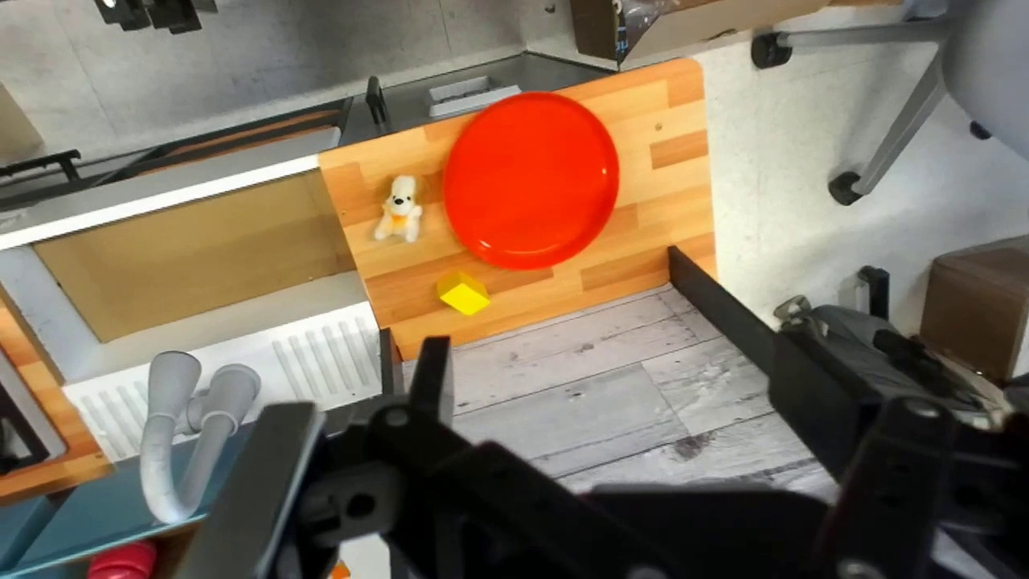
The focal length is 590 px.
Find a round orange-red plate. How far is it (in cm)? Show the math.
Location: (530, 174)
Edges: (531, 92), (531, 268)
Apparent size = 268 - 92 = 176 px
Actual size ~ 17.6 cm
Depth = focal length * actual size / apparent size = 590 * 17.6 / 176 = 59.0 cm
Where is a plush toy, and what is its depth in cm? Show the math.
Location: (402, 210)
Edges: (396, 234), (406, 175)
Apparent size = sqrt((406 - 396)**2 + (234 - 175)**2) = 60 px
Actual size ~ 5.7 cm
Depth = focal length * actual size / apparent size = 590 * 5.7 / 60 = 56.0 cm
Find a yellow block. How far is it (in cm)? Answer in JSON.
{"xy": [462, 292], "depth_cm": 58.6}
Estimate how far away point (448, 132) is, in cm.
57.5
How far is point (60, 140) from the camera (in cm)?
100.7
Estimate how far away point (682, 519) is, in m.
0.086
